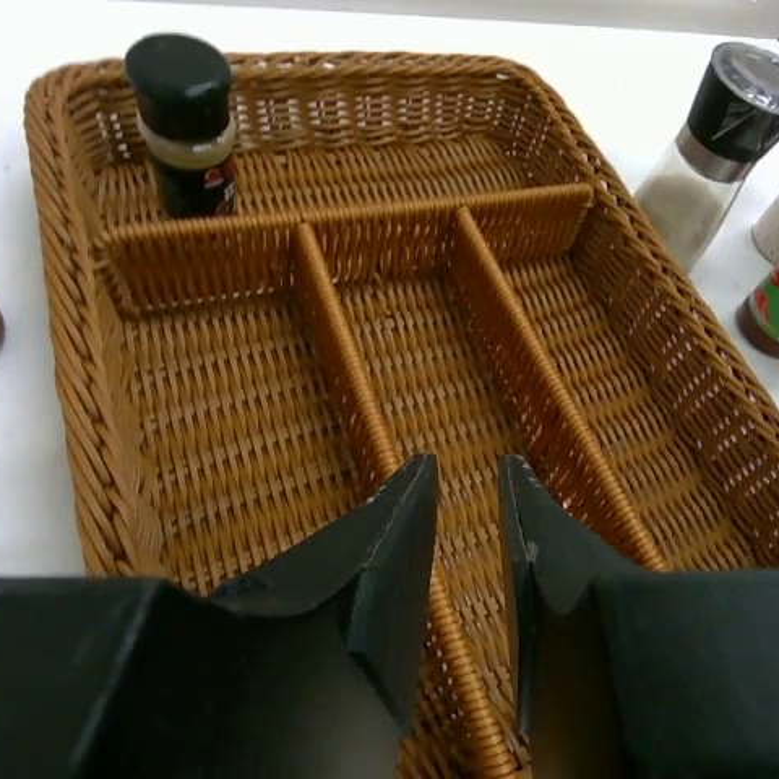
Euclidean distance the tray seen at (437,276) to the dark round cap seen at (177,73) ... 16.2 cm.
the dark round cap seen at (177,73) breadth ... 3.6 cm.
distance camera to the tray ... 36.9 cm.
